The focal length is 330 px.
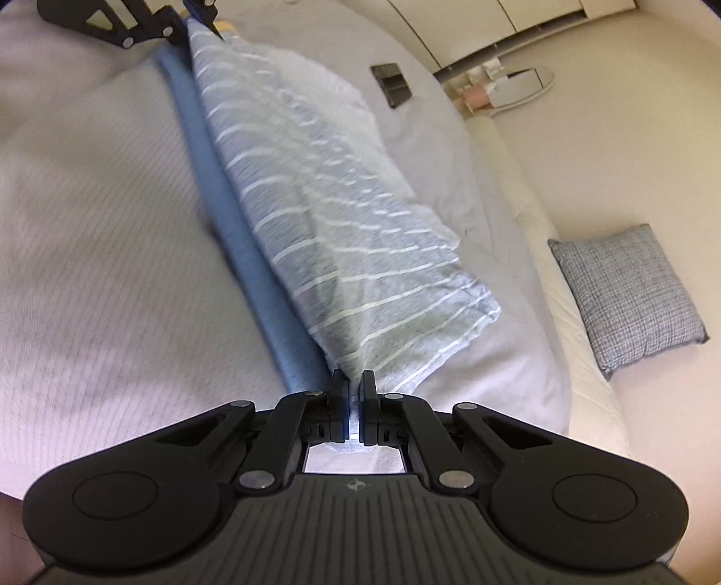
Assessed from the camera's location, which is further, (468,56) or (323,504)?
(468,56)

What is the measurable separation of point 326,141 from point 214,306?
0.174 metres

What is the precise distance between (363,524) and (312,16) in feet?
1.900

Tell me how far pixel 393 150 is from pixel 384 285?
0.254 m

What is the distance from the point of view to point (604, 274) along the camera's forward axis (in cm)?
70.4

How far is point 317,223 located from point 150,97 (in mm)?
133

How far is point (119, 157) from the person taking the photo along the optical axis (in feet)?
0.393

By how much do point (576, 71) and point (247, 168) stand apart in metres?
2.064

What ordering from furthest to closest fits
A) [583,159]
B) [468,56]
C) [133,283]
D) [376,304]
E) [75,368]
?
[468,56] > [583,159] > [376,304] > [133,283] > [75,368]

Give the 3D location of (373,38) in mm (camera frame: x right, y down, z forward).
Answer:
(36, -509, 494)

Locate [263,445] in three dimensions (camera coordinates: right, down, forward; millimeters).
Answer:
(-20, 32, 68)

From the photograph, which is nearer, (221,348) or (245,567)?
(245,567)

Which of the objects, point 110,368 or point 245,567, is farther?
point 110,368

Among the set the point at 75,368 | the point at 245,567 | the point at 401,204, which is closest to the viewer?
the point at 245,567

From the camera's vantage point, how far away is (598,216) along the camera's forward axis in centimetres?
90.6

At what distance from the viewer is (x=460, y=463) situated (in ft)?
0.200

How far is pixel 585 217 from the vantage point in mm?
938

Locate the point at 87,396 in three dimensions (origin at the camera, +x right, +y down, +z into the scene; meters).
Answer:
(-0.099, 0.035, 0.092)

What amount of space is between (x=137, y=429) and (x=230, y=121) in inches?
6.75

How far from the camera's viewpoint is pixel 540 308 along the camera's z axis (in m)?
0.633

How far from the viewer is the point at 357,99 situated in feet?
1.060

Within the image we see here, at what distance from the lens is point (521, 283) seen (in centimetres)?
61.8

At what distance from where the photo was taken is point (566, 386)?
556 millimetres
